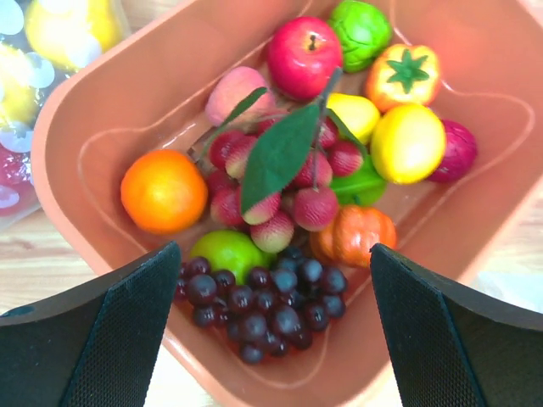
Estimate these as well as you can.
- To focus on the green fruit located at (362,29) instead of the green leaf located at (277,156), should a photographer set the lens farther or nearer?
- farther
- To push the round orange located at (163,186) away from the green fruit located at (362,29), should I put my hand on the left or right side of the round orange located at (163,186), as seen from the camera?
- right
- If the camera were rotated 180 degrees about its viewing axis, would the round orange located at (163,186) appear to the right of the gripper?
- yes
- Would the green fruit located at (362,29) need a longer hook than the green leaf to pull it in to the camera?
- yes
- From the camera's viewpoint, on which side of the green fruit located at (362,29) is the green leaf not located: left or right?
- right
